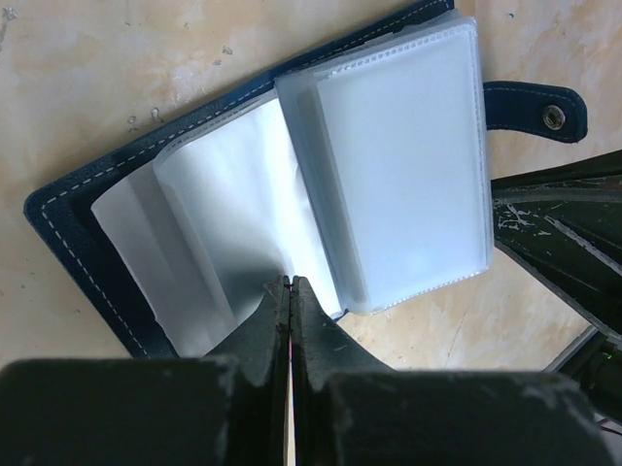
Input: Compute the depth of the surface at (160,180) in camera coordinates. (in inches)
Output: ~4.5 in
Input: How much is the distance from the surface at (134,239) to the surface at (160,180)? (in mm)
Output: ~18 mm
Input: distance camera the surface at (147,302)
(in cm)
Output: ~12.1 cm
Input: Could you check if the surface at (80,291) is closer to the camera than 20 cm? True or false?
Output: true
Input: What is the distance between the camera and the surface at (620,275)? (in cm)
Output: ~15.9 cm
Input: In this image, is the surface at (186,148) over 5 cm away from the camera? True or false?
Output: true
